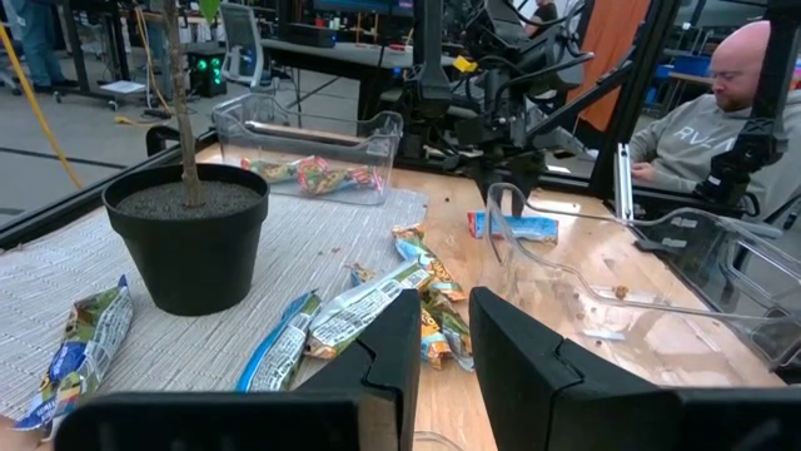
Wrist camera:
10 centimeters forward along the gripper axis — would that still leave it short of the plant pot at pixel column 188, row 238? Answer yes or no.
Yes.
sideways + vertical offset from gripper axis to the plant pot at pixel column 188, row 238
Left 165 millimeters, down 49 millimeters.
